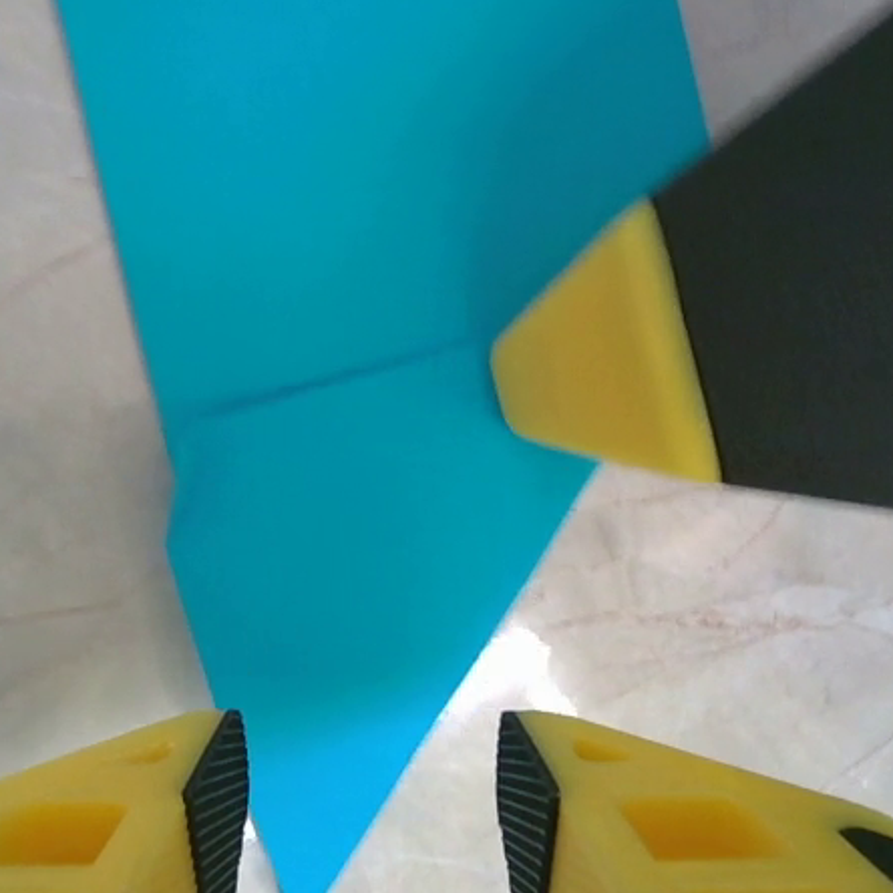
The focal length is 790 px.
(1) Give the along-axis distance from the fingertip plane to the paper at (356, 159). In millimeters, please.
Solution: ~89 millimeters.
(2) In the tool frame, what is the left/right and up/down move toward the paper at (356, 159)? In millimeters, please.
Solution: Left 2 millimeters, up 57 millimeters.
